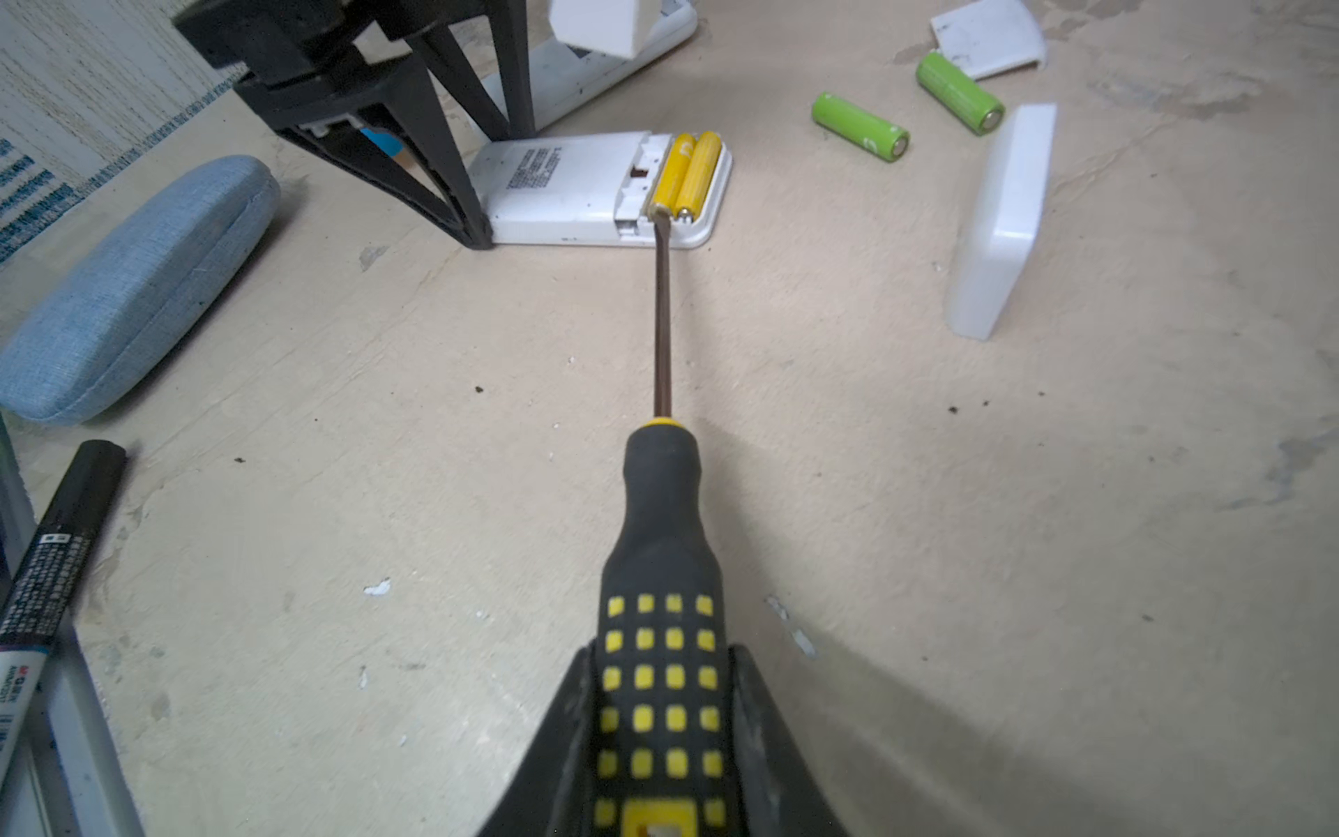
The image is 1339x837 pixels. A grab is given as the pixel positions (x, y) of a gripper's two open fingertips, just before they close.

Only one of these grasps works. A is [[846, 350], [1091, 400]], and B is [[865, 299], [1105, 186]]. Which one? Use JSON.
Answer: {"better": "B", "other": "misses"}

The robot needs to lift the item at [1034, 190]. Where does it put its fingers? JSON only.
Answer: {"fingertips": [[918, 245], [1055, 259]]}

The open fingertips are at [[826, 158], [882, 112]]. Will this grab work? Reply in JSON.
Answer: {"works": true}

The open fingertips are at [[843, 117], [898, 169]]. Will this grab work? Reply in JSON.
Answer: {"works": false, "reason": "finger_hits_object"}

